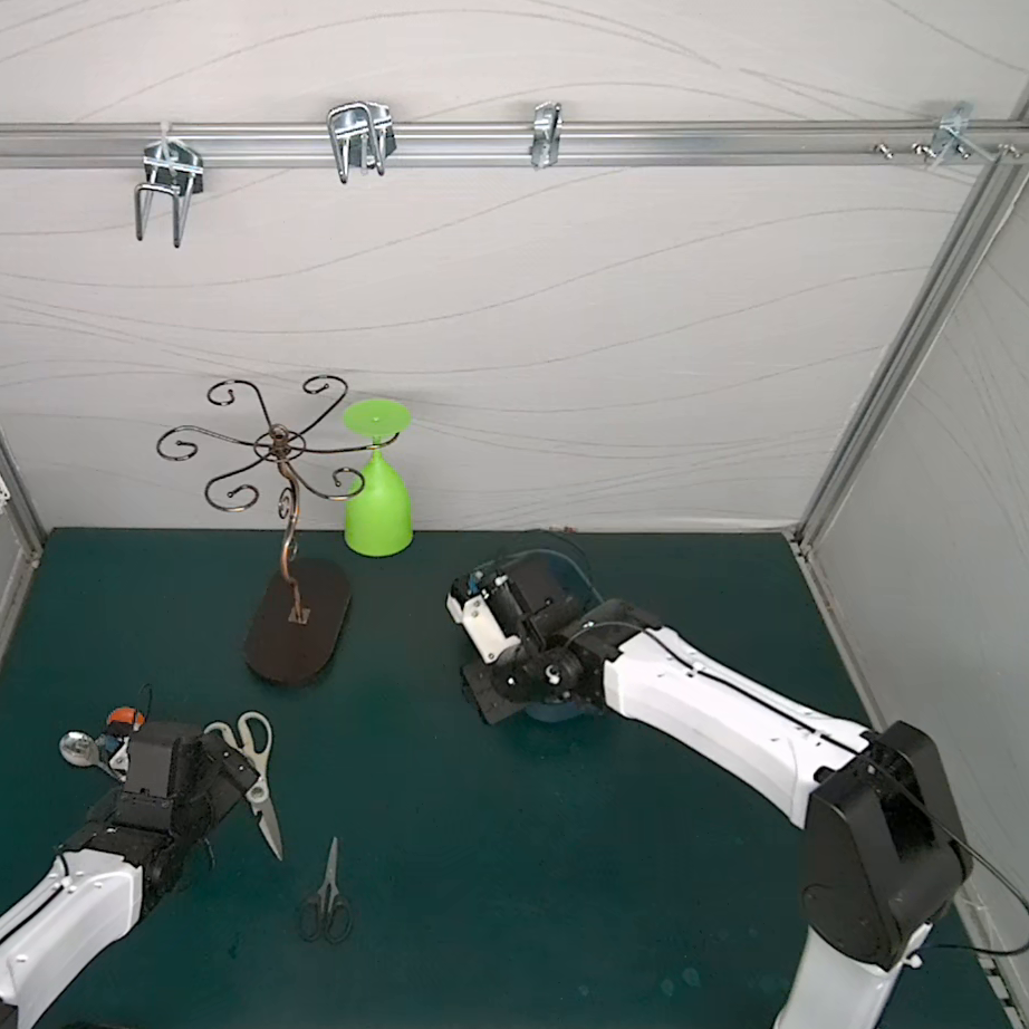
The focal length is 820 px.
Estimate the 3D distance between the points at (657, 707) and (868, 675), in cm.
70.8
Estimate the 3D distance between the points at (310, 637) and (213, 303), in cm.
43.6
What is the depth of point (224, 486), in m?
0.815
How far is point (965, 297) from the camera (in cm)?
94.3
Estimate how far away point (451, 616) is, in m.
0.854
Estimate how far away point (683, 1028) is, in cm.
83.0
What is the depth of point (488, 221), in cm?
91.0
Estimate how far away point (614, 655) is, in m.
0.620
